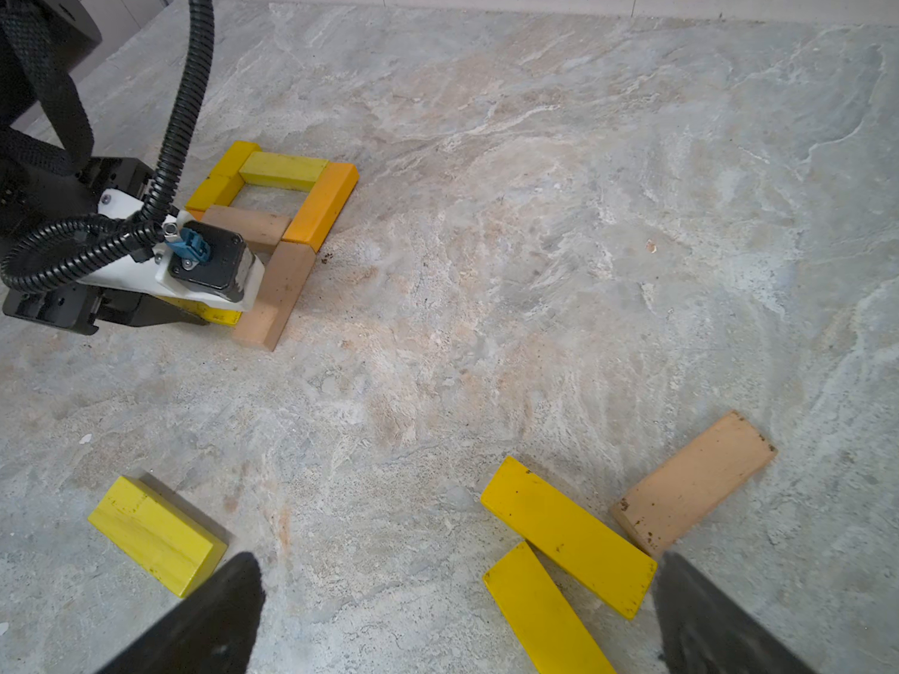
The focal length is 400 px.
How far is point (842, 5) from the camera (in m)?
0.396
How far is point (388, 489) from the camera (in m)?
0.251
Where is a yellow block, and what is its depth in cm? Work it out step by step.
Position in the image: (537, 511)
Edges: (553, 559), (587, 513)
Apparent size = √((587 - 553)² + (559 - 513)²) = 57 px
True size ≈ 2.9 cm
Depth = focal length · true size / apparent size = 400 · 2.9 / 57 = 20.4 cm
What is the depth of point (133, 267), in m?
0.215
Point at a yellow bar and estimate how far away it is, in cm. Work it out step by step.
Position in the image: (565, 654)
Edges: (520, 642), (570, 607)
Apparent size = √((570 - 520)² + (642 - 607)²) = 61 px
True size ≈ 2.9 cm
Depth = focal length · true size / apparent size = 400 · 2.9 / 61 = 19.0 cm
